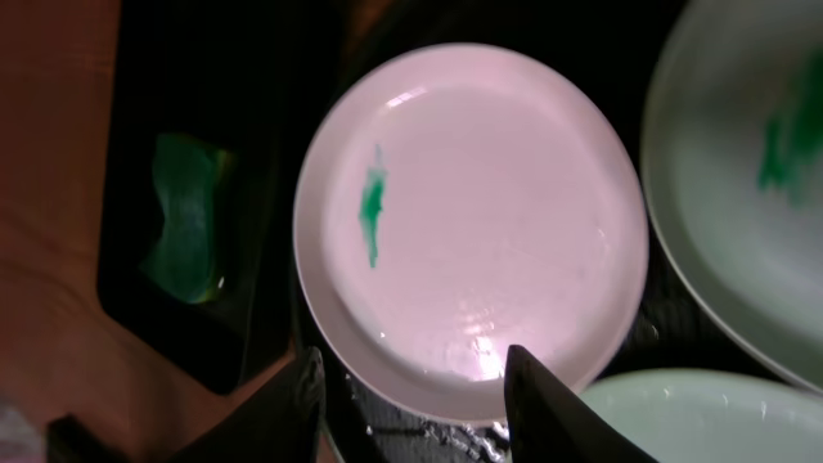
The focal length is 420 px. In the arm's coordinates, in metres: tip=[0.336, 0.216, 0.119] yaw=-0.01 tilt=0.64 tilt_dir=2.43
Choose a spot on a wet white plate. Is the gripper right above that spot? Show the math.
Wet white plate: at (704, 417)
Spot straight below the gripper: (532, 296)
Error right in the image: about 0.067 m
Error up in the image: about -0.040 m
Image right, in the arm's axes = (cos(yaw), sin(yaw)) = (cos(-0.01), sin(-0.01)) = (1.000, -0.010)
Image up, in the arm's axes = (-sin(yaw), cos(yaw)) = (0.010, 1.000)
Move = error right * image right + error up * image up = 0.067 * (1.000, -0.010) + (-0.040) * (0.010, 1.000) = (0.067, -0.041) m
Target = tip + move = (0.336, 0.216) + (0.067, -0.041) = (0.403, 0.175) m
Distance to move = sqrt(0.067^2 + (-0.041)^2) = 0.079 m
Lined up (within 0.02 m)? 0.079 >= 0.02, so no
